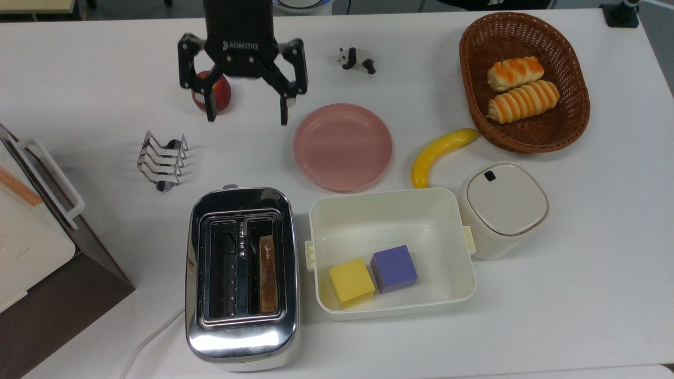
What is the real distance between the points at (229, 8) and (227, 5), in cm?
0.4
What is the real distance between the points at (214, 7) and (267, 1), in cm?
5.6
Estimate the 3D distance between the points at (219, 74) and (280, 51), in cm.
7.7
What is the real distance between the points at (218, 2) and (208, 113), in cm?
15.0
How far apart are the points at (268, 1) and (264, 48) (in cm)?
5.3
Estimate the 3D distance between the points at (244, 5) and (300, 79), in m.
0.108
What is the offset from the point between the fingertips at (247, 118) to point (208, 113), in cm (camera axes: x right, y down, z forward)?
-4.6, -0.3, -1.5
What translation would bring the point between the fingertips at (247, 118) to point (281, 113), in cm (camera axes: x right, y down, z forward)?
4.5, -0.3, -1.7
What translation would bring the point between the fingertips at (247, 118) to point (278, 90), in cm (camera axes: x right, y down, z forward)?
4.4, -2.7, -3.8
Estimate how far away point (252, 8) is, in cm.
49.1
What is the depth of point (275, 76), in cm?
55.5
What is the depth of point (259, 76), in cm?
55.8
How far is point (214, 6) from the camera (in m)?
0.488
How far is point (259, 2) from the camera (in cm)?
49.2
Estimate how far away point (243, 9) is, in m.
0.486
